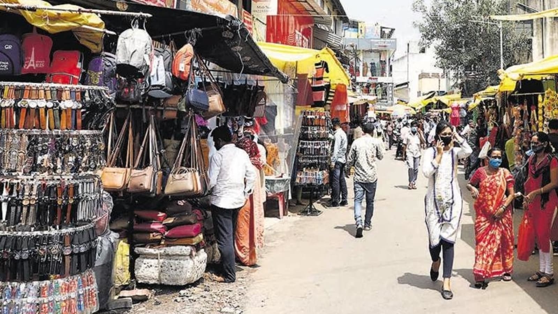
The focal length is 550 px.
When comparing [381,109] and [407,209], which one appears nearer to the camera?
[407,209]

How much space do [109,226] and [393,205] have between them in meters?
8.02

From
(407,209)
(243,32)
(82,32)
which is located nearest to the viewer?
(82,32)

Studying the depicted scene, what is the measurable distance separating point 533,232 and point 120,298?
15.4 ft

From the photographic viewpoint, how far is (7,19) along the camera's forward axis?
454 centimetres

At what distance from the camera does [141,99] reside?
543cm

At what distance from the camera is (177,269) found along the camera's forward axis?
5.70 metres

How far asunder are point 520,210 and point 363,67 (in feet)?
155

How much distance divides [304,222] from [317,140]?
2.03 metres

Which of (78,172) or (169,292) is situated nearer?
(78,172)

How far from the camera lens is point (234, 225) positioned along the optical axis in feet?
22.2

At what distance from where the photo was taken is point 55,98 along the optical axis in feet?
12.6

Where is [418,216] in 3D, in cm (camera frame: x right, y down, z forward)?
(277, 119, 1088)

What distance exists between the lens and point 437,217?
5.90 m

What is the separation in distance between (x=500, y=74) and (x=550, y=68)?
2224 mm

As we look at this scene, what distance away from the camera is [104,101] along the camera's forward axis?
13.4 feet

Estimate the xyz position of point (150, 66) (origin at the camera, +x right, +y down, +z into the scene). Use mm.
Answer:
(-1143, -806, 4855)

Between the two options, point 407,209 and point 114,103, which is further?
point 407,209

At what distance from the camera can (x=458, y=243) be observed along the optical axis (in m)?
8.40

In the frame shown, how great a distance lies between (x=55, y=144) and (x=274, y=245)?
4.92m

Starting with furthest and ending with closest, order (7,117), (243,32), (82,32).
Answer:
(243,32) > (82,32) > (7,117)

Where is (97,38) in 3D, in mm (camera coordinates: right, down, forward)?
(-1548, -1005, 4660)

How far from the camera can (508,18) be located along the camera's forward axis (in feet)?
30.9
